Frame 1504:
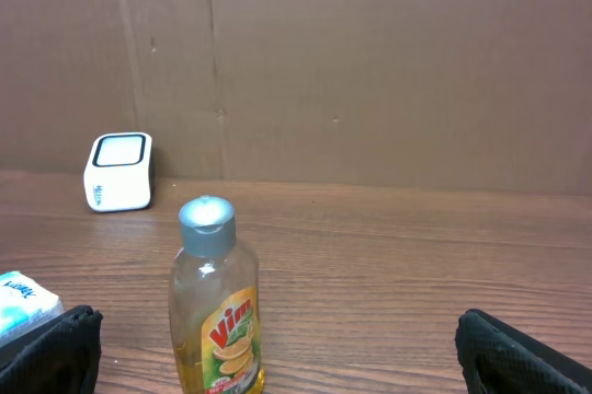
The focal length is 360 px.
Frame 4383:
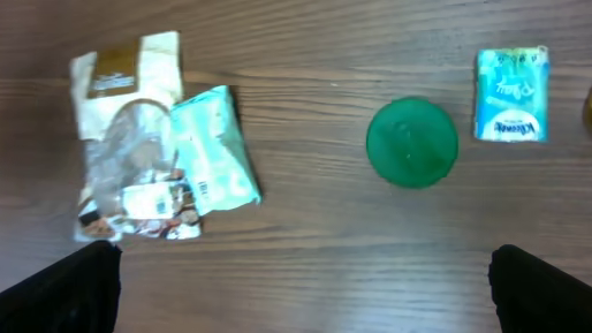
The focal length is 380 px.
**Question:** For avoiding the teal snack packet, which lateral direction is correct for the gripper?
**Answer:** left

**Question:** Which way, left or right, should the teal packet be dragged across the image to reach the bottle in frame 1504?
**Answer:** right

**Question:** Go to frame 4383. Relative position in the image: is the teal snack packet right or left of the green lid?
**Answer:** right

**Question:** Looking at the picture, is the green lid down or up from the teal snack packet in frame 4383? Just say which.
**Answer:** down

